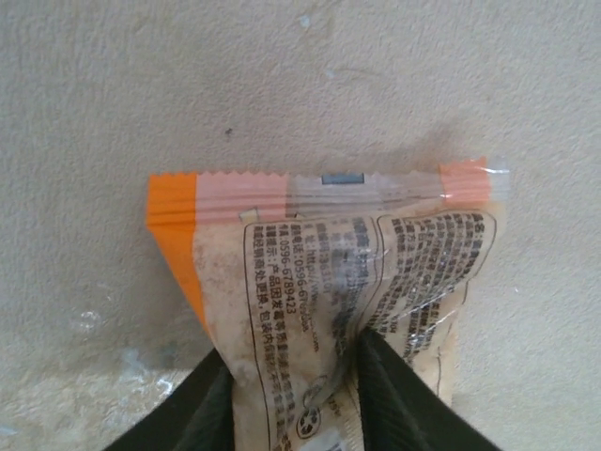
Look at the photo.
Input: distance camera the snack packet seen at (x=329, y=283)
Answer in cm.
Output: 7.8
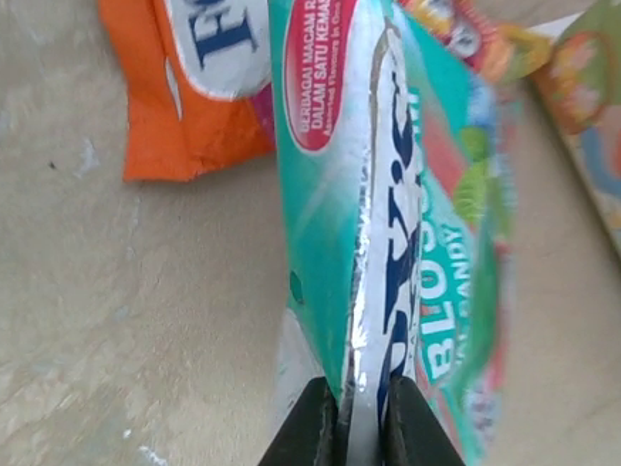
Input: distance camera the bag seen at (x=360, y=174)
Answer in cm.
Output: 7.4
